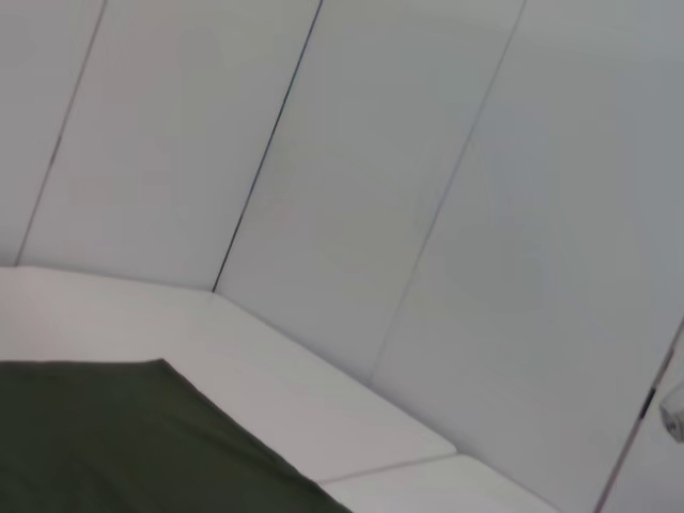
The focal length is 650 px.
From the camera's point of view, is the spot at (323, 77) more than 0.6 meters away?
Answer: yes
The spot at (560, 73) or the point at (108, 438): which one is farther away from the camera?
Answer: spot at (560, 73)
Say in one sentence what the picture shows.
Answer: The picture shows tilted pale grey panels above a white ledge, with a dark green surface in the lower left corner.
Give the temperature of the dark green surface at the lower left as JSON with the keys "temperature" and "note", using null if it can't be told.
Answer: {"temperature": null, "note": "The temperature can't be told from the photo."}
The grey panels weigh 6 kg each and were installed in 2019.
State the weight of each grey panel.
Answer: 6 kg each
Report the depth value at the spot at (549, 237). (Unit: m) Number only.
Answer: 0.920
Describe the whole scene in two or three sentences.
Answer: Pale grey panels with thin seams between them fill most of the view, and a white ledge-like surface runs along their base. A dark green area with a pointed corner covers the lower left. Part of a small whitish object shows at the right edge.
